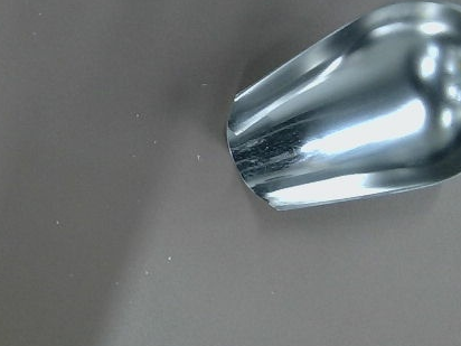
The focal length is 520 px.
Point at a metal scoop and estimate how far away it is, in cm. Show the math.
Location: (393, 104)
Edges: (377, 10), (415, 187)
Apparent span = sqrt((415 - 377)^2 + (187 - 10)^2) = 181 px
Actual span ≈ 9.8 cm
Distance = focal length * actual span / apparent span = 520 * 9.8 / 181 = 28.2 cm
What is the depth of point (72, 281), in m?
0.307
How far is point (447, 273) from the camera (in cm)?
30.6
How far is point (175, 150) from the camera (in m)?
0.304
